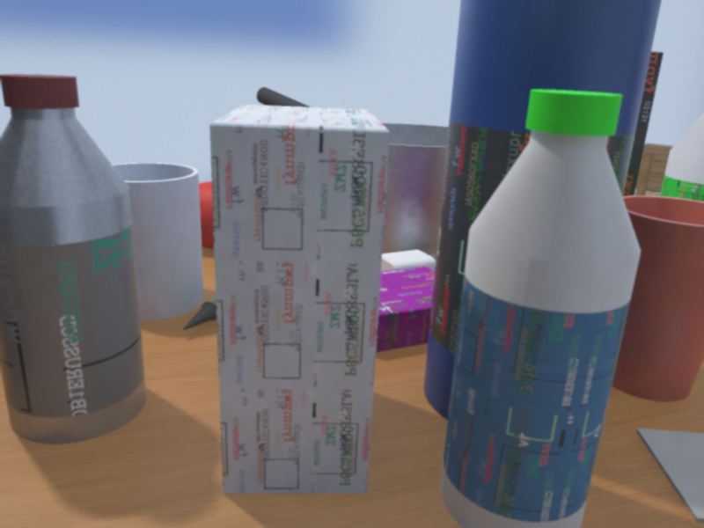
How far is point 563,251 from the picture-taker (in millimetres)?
190

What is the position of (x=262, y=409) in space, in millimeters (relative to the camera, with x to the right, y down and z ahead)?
(-37, 60, 239)

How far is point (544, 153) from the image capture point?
0.652ft

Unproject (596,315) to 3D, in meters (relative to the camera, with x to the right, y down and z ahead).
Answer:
(0.083, 0.018, 0.196)

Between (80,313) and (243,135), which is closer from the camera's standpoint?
(243,135)

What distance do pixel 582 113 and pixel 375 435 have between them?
0.19 m

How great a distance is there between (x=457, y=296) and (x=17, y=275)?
0.20 metres

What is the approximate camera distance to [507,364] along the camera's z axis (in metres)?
0.21

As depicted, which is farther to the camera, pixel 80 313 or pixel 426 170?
pixel 426 170

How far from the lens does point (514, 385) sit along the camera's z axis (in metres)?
0.21

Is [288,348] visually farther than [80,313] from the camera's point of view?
No

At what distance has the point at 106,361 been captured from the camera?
27.8 cm

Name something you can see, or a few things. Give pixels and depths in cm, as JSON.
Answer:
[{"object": "box", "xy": [297, 294], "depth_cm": 22.3}, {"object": "bottle", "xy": [64, 272], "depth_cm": 25.4}, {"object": "cup", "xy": [664, 301], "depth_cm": 31.5}]

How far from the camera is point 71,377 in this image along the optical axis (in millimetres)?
270

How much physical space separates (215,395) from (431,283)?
0.596ft

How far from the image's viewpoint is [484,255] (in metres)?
0.21

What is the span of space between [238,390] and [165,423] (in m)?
0.09

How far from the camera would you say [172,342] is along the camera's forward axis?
1.255 ft
